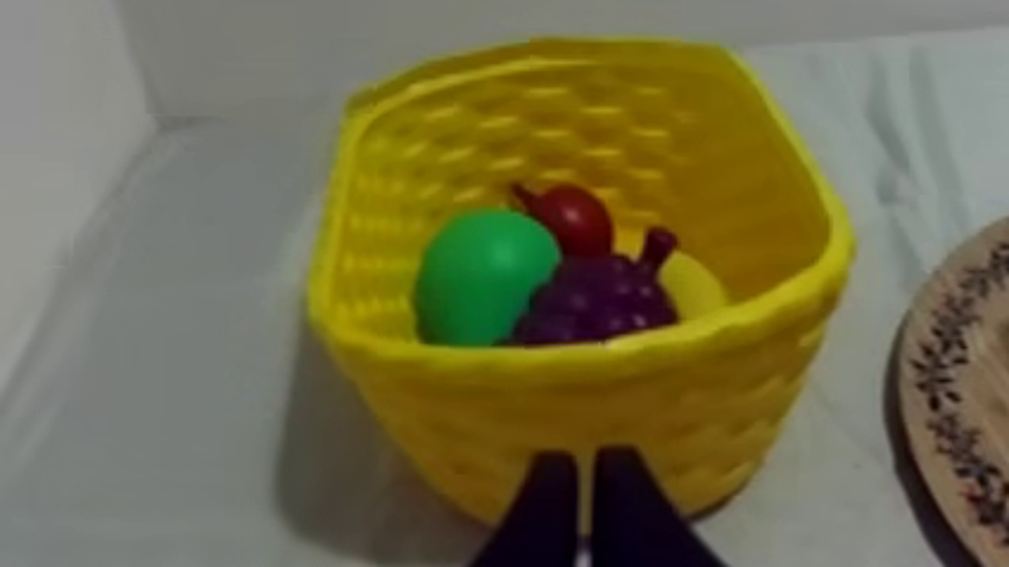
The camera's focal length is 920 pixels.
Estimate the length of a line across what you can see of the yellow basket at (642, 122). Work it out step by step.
True size ~ 17.9 cm
Edge pixels: (309, 288), (845, 268)
Size in the image = sqrt((845 - 309)**2 + (288 - 268)**2) = 536 px
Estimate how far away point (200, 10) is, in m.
0.667
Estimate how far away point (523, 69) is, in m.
0.457
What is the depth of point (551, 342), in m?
0.334
